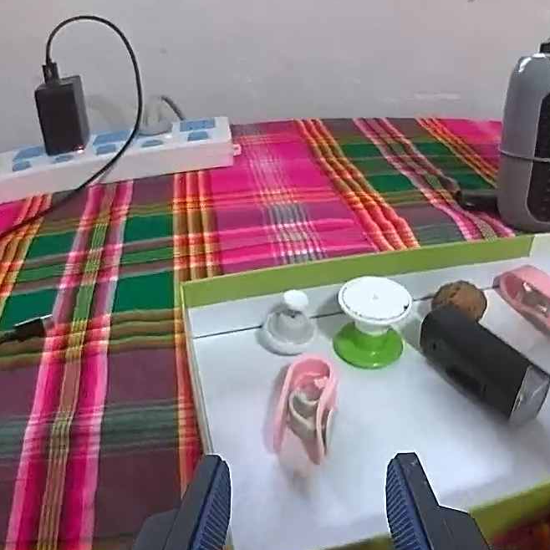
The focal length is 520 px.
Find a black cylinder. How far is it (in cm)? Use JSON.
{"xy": [483, 368], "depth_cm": 21.4}
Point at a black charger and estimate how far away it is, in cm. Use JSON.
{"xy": [62, 116], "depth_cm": 38.3}
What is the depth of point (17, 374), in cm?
23.9
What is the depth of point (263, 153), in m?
0.456
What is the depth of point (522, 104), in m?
0.292
